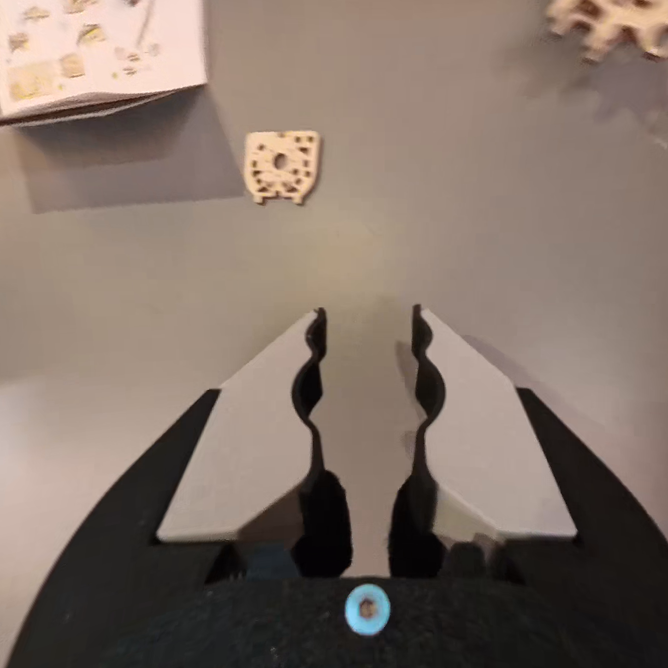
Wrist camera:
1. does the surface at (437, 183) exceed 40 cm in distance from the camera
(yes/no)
No.
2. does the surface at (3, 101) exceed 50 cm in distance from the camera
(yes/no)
No.
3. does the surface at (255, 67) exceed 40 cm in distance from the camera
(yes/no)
No.
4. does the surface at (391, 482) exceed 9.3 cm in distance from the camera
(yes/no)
Yes.
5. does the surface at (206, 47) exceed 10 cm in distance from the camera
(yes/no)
Yes.
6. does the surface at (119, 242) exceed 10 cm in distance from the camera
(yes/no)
Yes.
